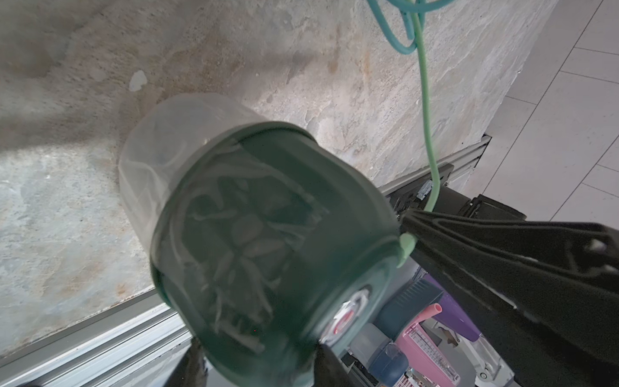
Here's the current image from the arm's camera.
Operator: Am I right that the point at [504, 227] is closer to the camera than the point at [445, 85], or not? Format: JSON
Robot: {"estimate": true}
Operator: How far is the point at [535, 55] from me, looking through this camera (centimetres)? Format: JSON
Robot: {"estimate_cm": 62.9}
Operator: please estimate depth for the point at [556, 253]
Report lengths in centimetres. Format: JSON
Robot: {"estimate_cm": 15.6}
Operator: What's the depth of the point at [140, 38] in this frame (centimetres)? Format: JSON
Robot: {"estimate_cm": 10.6}
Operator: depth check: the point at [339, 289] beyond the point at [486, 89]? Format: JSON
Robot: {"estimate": false}
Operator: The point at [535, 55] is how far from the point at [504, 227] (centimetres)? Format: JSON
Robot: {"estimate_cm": 62.5}
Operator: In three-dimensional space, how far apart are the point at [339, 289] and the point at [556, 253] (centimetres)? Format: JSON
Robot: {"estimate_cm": 12.8}
